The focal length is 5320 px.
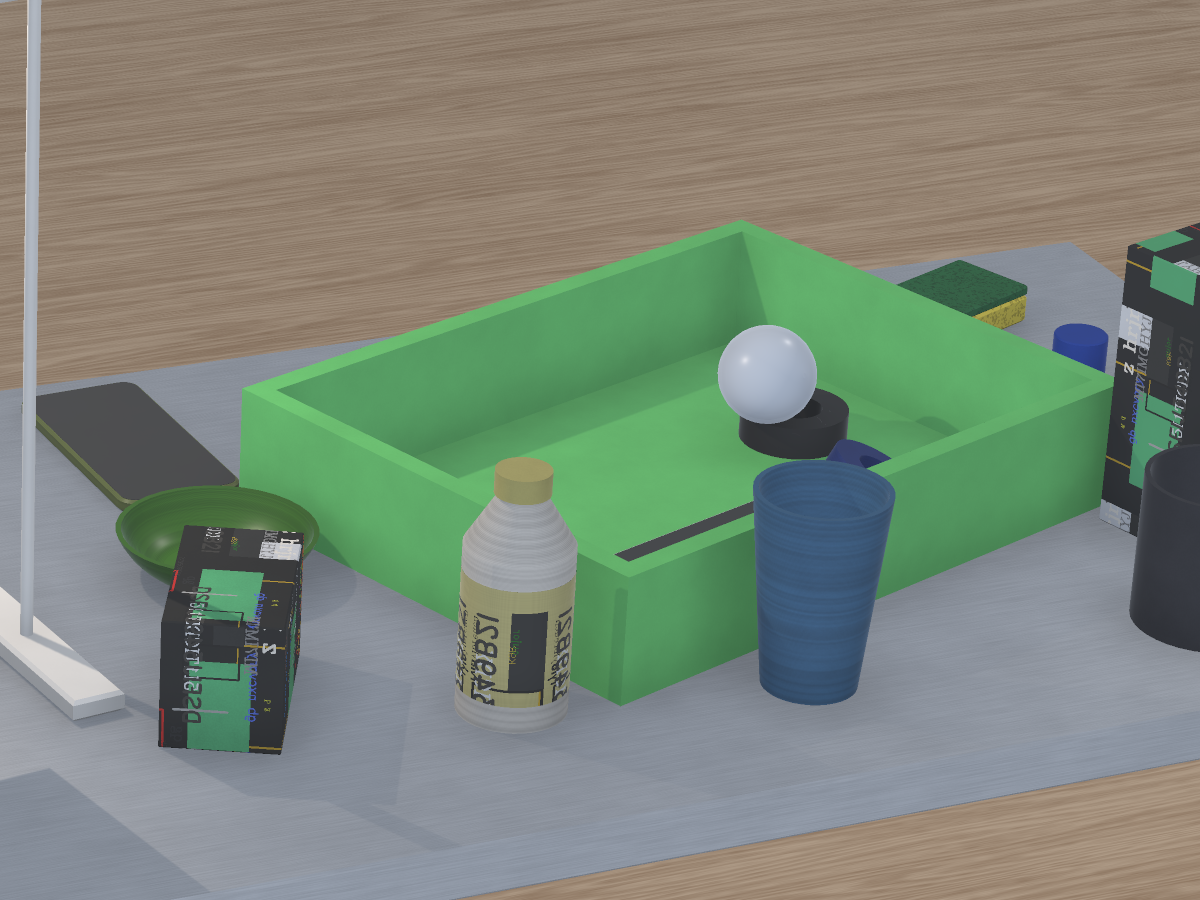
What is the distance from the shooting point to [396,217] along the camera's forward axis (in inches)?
203.09

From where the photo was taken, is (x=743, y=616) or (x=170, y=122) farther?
(x=170, y=122)

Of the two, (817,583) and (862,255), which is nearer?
(817,583)

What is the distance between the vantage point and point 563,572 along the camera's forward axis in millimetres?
2713

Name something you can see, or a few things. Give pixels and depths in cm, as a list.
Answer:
- cup (817, 575): 274.8 cm

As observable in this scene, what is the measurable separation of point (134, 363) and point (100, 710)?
6.881 feet

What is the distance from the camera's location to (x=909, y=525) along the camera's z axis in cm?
290.5

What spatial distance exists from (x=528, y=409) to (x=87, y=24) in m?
2.585

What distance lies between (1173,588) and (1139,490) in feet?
0.438

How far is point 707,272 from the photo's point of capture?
124.69 inches

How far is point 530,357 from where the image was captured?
307.7 centimetres

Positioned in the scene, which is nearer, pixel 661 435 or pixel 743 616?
pixel 743 616

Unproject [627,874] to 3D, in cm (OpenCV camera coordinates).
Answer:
(2.1, 32.0, 400.8)

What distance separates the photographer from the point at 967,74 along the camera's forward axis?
5.605 metres

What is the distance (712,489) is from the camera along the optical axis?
9.894 feet

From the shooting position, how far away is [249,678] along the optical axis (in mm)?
2687

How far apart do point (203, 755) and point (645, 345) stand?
0.548m

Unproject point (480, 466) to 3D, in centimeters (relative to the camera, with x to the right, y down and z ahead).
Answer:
(-6.8, 0.9, 302.6)
